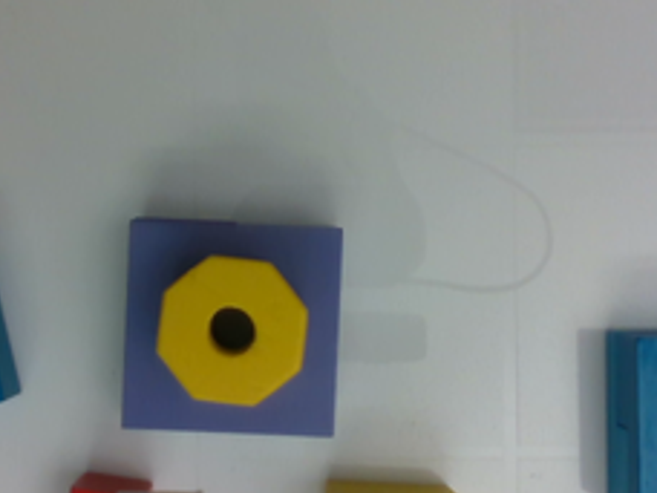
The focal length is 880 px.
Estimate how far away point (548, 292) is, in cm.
35.9
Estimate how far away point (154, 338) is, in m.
0.33
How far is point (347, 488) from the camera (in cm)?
34.7
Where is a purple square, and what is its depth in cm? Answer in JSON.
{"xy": [309, 266], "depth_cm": 33.1}
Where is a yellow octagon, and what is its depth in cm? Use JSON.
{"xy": [231, 332], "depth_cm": 32.1}
